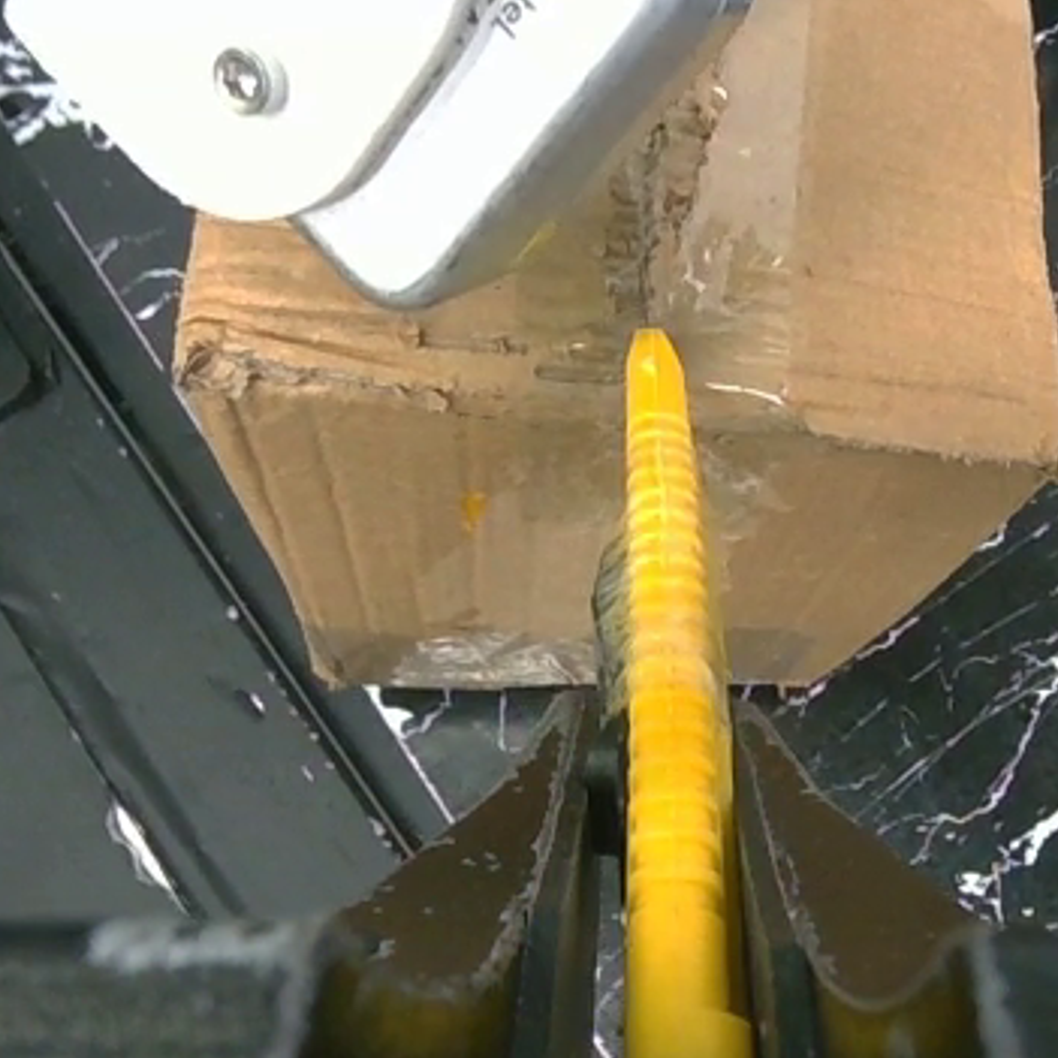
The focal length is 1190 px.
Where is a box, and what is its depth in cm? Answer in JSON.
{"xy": [824, 218], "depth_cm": 19.9}
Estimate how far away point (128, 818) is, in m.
0.362
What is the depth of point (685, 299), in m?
0.188
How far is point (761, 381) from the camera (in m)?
0.187
